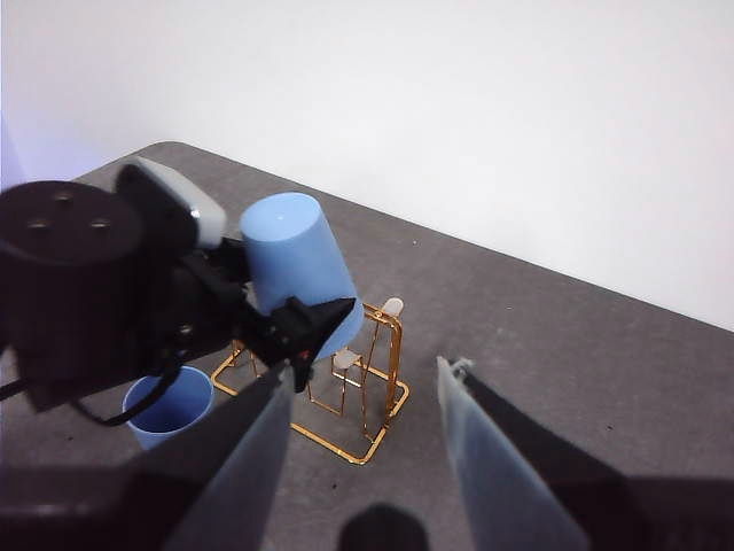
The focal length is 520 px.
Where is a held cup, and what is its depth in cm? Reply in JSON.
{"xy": [293, 270], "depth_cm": 32.1}
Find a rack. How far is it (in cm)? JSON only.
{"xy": [396, 366], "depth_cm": 55.1}
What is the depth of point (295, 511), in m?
0.531
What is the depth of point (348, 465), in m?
0.576
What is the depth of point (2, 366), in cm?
63.7
